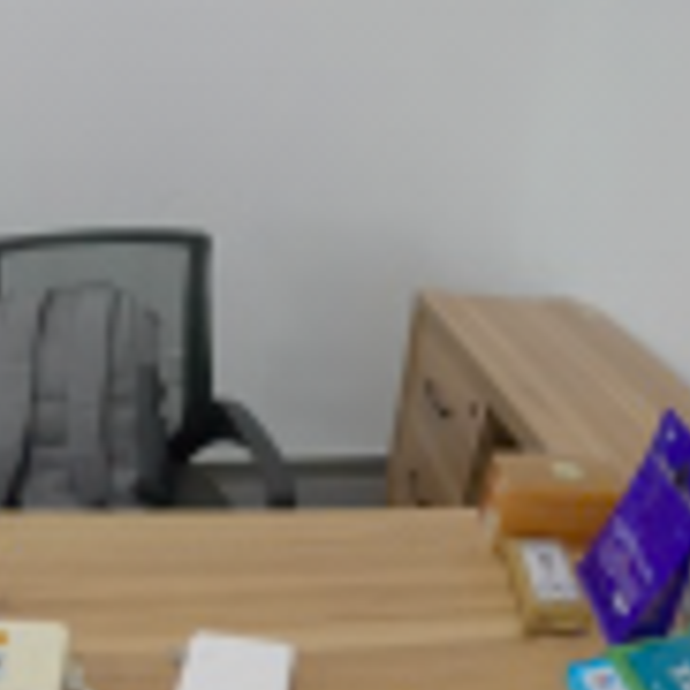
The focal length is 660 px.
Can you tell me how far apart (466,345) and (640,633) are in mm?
673

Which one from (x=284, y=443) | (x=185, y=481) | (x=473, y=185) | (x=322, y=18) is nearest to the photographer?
(x=185, y=481)

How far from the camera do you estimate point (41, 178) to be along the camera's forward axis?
1.455 meters

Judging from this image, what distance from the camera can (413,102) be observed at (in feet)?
5.274

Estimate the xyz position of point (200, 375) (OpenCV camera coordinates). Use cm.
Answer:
(-24.5, 4.8, 112.2)

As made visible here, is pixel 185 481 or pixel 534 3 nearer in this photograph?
pixel 185 481

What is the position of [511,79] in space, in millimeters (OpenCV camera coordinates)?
(452, -725, 1634)

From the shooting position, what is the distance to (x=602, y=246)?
4.810 feet

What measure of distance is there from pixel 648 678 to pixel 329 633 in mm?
275

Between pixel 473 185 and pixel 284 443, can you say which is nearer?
pixel 473 185

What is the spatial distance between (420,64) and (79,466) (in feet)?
4.112

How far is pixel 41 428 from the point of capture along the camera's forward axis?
0.921 m

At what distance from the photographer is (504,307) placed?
137.9 cm

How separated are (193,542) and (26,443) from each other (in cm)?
46.0

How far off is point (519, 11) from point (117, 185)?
112.7 centimetres

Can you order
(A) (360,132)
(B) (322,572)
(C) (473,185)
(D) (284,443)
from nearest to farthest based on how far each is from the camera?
(B) (322,572), (A) (360,132), (C) (473,185), (D) (284,443)

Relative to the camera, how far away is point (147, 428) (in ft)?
3.300

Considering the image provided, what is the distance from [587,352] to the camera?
3.958 ft

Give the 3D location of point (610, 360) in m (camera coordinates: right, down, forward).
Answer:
(0.505, 0.009, 1.197)

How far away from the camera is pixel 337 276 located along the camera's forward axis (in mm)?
1750

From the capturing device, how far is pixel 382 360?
6.147 feet

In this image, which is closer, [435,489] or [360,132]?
[435,489]

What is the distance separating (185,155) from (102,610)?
125.6 centimetres
